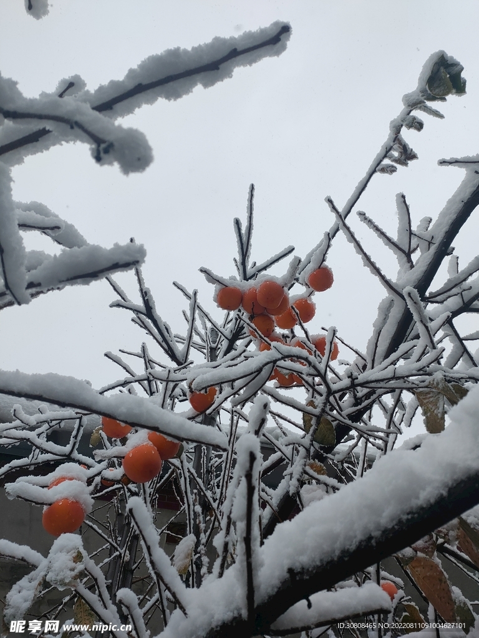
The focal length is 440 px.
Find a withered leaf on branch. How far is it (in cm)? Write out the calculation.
Position in the image: (433, 585)
Edge pixels: (417, 556), (454, 620)
Apparent size = √((454 - 417)² + (620 - 556)²) = 74 px
Actual size ≈ 10.8 cm
Distance from the camera = focal length · actual size / apparent size = 440 · 10.8 / 74 = 64.2 cm
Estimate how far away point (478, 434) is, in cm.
38.6
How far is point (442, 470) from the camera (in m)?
0.381
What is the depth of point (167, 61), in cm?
36.3
